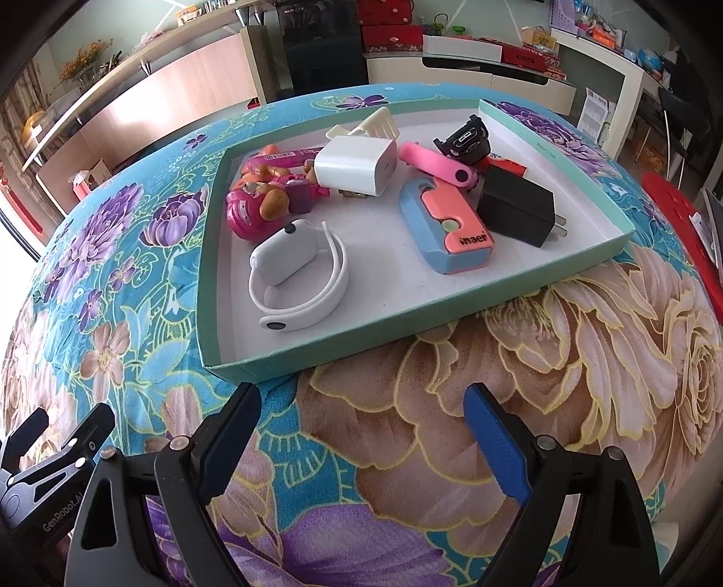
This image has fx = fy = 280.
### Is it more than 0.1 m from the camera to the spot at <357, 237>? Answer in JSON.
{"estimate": true}

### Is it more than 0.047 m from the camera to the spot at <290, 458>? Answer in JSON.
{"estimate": true}

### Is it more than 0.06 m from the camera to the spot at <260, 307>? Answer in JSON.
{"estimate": true}

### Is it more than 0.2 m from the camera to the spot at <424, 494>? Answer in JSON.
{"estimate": false}

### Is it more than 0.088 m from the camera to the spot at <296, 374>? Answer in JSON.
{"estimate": true}

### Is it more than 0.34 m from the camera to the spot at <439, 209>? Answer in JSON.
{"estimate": false}

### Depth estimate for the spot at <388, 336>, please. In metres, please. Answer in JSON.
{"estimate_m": 0.128}

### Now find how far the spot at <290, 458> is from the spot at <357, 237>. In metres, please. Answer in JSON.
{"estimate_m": 0.132}

